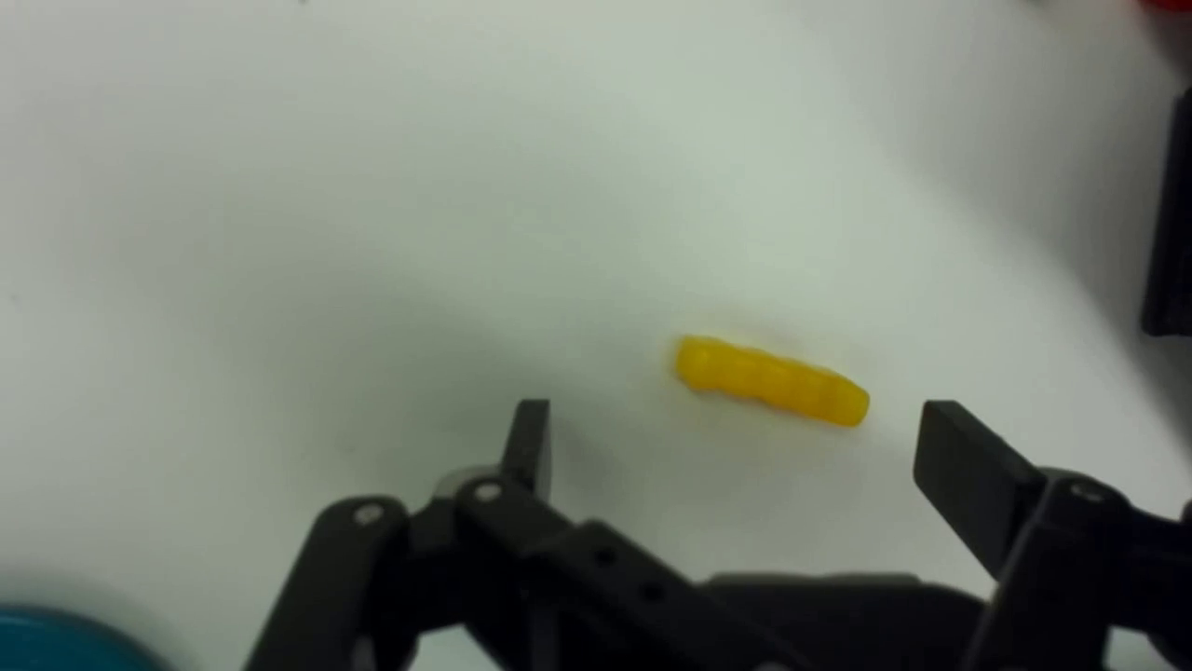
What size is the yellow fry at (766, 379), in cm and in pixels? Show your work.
Physical size ≈ 5.5 cm
Endpoints: (675, 356), (869, 405)
Size in the image = √((869 - 675)² + (405 - 356)²) = 200 px
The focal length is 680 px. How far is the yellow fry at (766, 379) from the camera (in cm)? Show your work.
Depth = focal length × physical size / size in the image = 680 × 5.5 / 200 = 18.7 cm
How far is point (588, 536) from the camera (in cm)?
9.6
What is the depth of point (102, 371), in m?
0.16
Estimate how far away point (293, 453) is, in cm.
17.5
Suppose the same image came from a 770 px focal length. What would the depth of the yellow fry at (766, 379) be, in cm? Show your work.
Depth = focal length × physical size / size in the image = 770 × 5.5 / 200 = 21.2 cm
